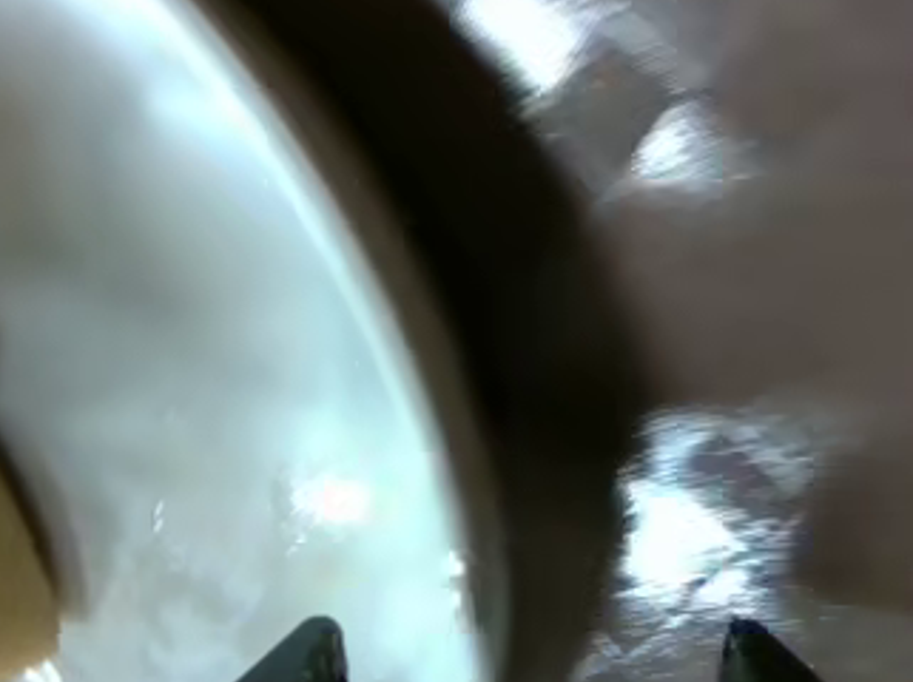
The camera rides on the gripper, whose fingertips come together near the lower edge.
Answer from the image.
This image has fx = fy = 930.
Given the gripper's current pointing direction, how far ahead of the fingertips is the plate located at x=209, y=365?
[A] 49 millimetres [B] 104 millimetres
[A] 49 millimetres
Does the plate appear on the left or right relative to the tool tip?
[A] right [B] left
[B] left
In the gripper's frame of reference, is the plate up or down from the jaws' axis, and how much in millimetres? No need to be exact.
9 millimetres up
